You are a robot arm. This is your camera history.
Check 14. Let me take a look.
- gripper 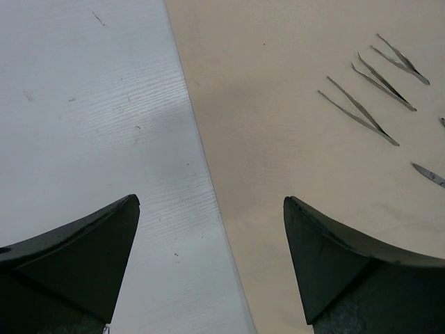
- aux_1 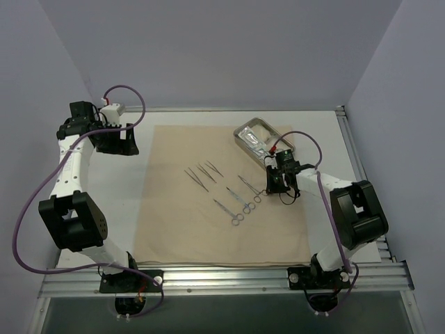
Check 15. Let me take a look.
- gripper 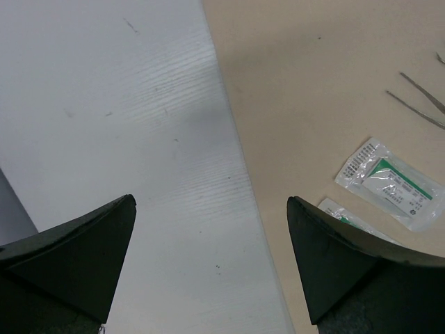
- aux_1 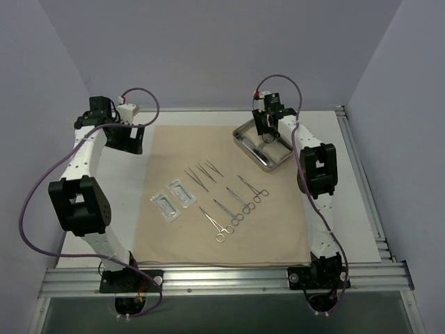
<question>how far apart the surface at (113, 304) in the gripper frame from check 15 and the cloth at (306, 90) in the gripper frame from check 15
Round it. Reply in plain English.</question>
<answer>The direct distance between the surface at (113, 304) in the gripper frame from check 15 and the cloth at (306, 90) in the gripper frame from check 15 works out to 35cm.</answer>
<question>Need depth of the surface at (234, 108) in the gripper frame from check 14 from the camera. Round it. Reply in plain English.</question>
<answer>By my estimate, the surface at (234, 108) in the gripper frame from check 14 is 32cm from the camera.</answer>
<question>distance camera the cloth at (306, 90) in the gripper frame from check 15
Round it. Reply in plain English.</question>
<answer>In camera coordinates, the cloth at (306, 90) in the gripper frame from check 15 has a depth of 27cm.</answer>
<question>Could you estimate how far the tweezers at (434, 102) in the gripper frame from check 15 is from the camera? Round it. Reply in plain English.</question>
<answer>The tweezers at (434, 102) in the gripper frame from check 15 appears at a camera distance of 27cm.</answer>
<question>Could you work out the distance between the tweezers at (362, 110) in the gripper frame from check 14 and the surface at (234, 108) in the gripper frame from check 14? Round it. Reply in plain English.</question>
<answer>The segment joining the tweezers at (362, 110) in the gripper frame from check 14 and the surface at (234, 108) in the gripper frame from check 14 has a length of 17cm.</answer>
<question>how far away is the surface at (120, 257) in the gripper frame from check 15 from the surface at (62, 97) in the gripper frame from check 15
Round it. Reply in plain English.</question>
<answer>Straight-line distance, the surface at (62, 97) in the gripper frame from check 15 to the surface at (120, 257) in the gripper frame from check 15: 22cm.</answer>
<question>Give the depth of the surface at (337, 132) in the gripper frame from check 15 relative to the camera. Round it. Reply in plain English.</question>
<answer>The distance between the camera and the surface at (337, 132) in the gripper frame from check 15 comes out to 28cm.</answer>
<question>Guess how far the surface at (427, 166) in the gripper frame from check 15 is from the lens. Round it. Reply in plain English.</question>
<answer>The distance from the camera to the surface at (427, 166) in the gripper frame from check 15 is 29cm.</answer>
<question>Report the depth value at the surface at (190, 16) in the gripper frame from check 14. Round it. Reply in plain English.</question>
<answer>Looking through the camera, the surface at (190, 16) in the gripper frame from check 14 is about 29cm away.</answer>
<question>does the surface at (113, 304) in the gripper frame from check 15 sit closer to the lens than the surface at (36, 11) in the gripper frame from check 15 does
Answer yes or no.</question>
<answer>no</answer>
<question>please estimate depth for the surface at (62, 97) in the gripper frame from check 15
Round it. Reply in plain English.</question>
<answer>The camera sees the surface at (62, 97) in the gripper frame from check 15 at a depth of 27cm.</answer>
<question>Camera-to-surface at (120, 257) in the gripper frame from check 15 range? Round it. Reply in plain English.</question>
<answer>Seen from the camera, the surface at (120, 257) in the gripper frame from check 15 lies at a depth of 13cm.</answer>
